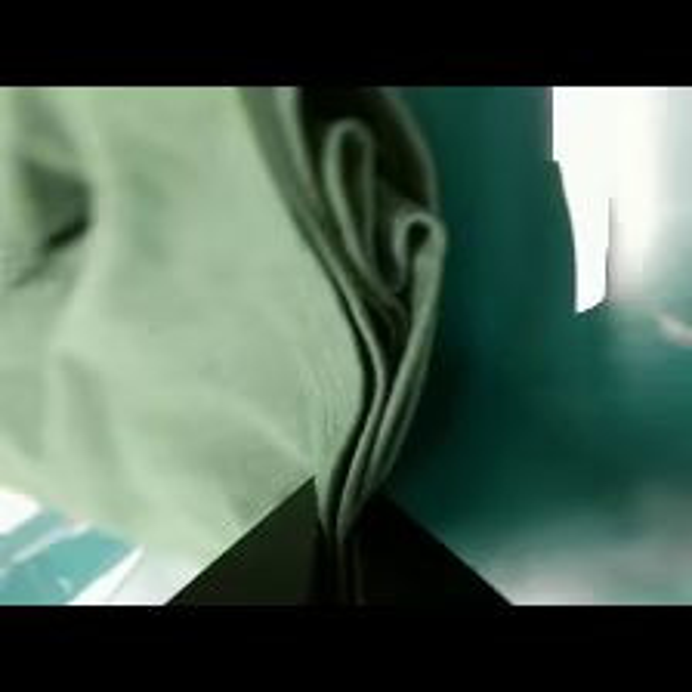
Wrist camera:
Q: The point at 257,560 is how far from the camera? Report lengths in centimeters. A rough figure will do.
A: 12
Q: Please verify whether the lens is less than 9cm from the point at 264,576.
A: No
